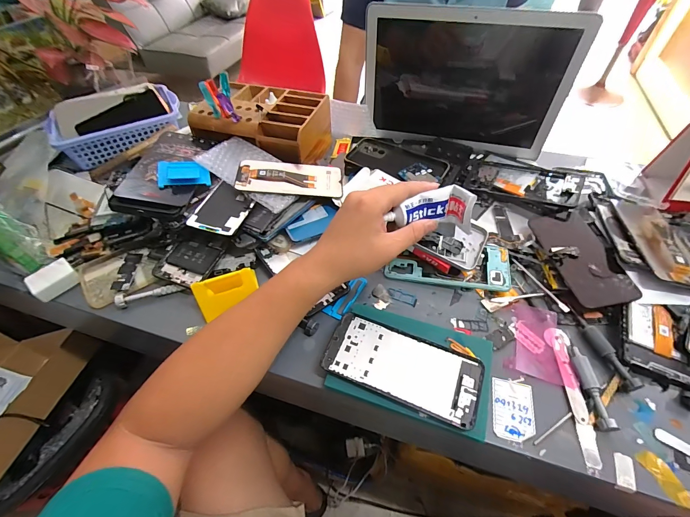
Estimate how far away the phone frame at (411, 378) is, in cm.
34.9
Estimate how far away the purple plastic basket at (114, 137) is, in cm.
63.0
